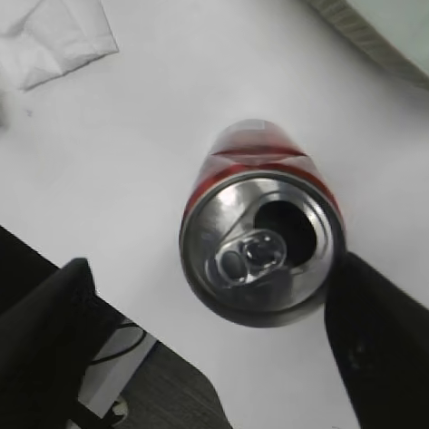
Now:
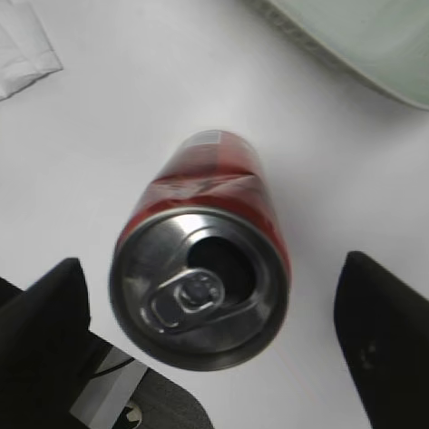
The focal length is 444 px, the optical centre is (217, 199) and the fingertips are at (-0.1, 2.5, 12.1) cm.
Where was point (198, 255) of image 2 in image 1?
[262, 218]
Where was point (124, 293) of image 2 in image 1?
[190, 252]
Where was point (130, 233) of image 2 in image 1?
[203, 193]
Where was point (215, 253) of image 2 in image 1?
[277, 218]
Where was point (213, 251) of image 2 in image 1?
[276, 216]
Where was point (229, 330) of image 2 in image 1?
[285, 291]
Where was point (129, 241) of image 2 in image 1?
[202, 200]
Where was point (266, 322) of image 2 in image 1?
[320, 286]
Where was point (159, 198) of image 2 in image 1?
[228, 164]
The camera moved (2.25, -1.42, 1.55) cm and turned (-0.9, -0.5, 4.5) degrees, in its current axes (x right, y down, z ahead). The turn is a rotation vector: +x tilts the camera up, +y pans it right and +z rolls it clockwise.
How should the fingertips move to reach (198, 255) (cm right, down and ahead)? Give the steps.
Same point in image 1: (262, 218)
Lens distortion: small
With the camera's turn undone = (262, 218) rotated by (0.9, 0.5, -4.5) degrees = (267, 207)
Disparity in x = 267 - 198 = 69 px
Pixels from centre = 267 - 217 = 50 px
Depth = (focal length * move right - pixels from centre * move ahead) / disparity = (444 * 2.25 - 50 * 1.55) / 69 = (999 - 77.5) / 69 = 921.5 / 69 = 13.4 cm
Right of the camera = (x - centre x) * depth / focal length = (198 - 217) * 13.4 / 444 = -0.6 cm
Down from the camera = (y - centre y) * depth / focal length = (255 - 199) * 13.4 / 444 = 1.7 cm
Offset = (right, down, depth) - fingertips = (-0.6, 1.7, 13.4) - (-0.1, 2.5, 12.1) = (-0.5, -0.8, 1.3) cm
Is that point where the fingertips would close? no
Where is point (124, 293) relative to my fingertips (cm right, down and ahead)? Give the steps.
Same point in image 1: (190, 252)
Lens distortion: small
With the camera's turn undone = (190, 252) rotated by (0.9, 0.5, -4.5) degrees = (198, 247)
Disparity in x = 198 - 124 = 74 px
Pixels from centre = 198 - 217 = -19 px
Depth = (focal length * move right - pixels from centre * move ahead) / disparity = (444 * 2.25 - (-19) * 1.55) / 74 = (999 - (-29.45)) / 74 = 1028.45 / 74 = 13.9 cm
Right of the camera = (x - centre x) * depth / focal length = (124 - 217) * 13.9 / 444 = -2.9 cm
Down from the camera = (y - centre y) * depth / focal length = (293 - 199) * 13.9 / 444 = 2.9 cm
Offset = (right, down, depth) - fingertips = (-2.9, 2.9, 13.9) - (-0.1, 2.5, 12.1) = (-2.8, 0.4, 1.8) cm
Is that point where the fingertips would close? no
